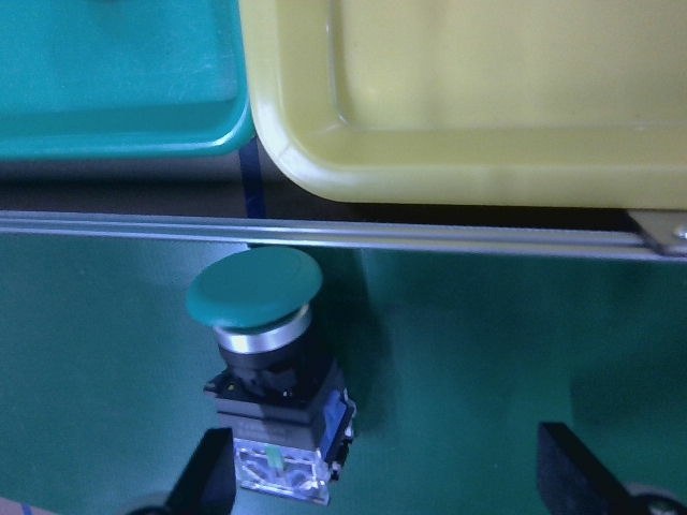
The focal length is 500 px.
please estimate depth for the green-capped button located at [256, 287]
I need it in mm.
149
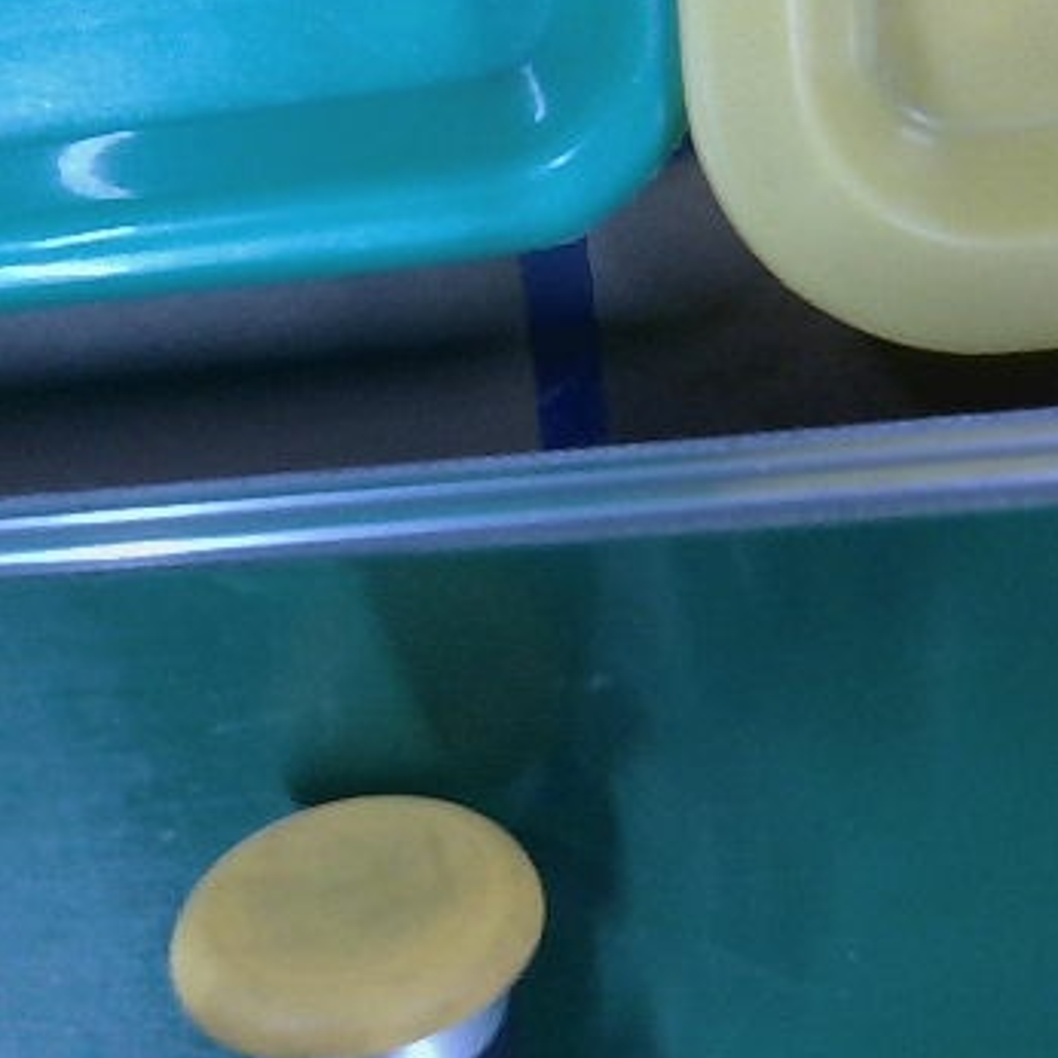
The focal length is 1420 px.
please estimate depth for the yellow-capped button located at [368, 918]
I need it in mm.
145
